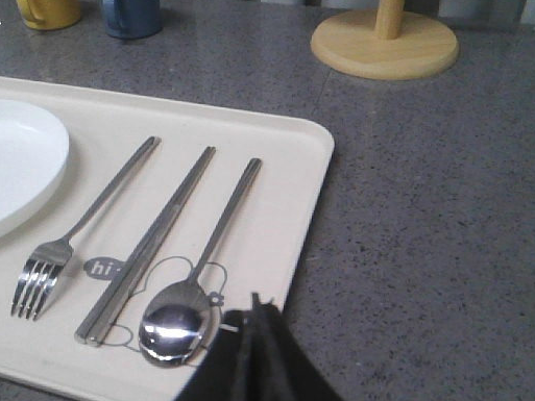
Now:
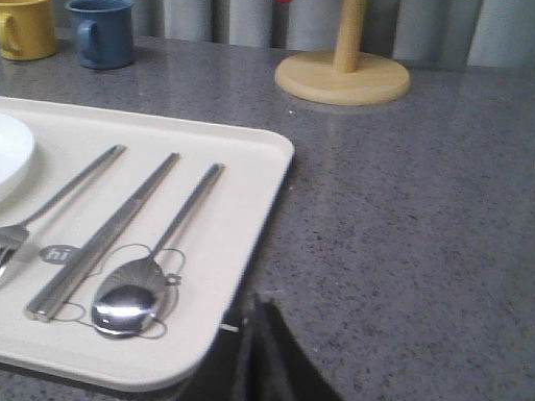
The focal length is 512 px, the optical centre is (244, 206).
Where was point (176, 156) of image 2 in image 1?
[212, 150]
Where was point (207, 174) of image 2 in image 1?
[245, 173]
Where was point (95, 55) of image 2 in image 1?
[121, 25]
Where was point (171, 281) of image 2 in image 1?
[215, 301]
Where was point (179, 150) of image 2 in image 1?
[215, 143]
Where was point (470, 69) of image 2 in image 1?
[524, 29]
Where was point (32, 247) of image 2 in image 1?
[77, 260]
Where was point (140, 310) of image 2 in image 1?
[187, 332]
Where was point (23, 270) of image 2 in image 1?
[70, 286]
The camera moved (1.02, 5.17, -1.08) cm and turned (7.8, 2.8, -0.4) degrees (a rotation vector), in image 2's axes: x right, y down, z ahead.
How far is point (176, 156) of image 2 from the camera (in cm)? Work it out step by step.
Match in image 1: (212, 150)
Lens distortion: small
With the camera's turn undone = (212, 150) rotated by (-7.8, -2.8, 0.4) degrees = (187, 220)
Disparity in y = 220 − 156 = 64 px
Pixels from centre = 220 − 206 = 14 px
Depth = (focal length × move down − pixels from centre × move ahead) / disparity = (512 × 5.17 − 14 × (-1.08)) / 64 = (2647.04 − (-15.12)) / 64 = 2662.16 / 64 = 41.6 cm
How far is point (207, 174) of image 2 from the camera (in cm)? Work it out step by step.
Match in image 1: (245, 173)
Lens distortion: small
With the camera's turn undone = (245, 173) rotated by (-7.8, -2.8, 0.4) degrees = (220, 243)
Disparity in y = 243 − 174 = 69 px
Pixels from centre = 243 − 206 = 37 px
Depth = (focal length × move down − pixels from centre × move ahead) / disparity = (512 × 5.17 − 37 × (-1.08)) / 69 = (2647.04 − (-39.96)) / 69 = 2687 / 69 = 38.9 cm
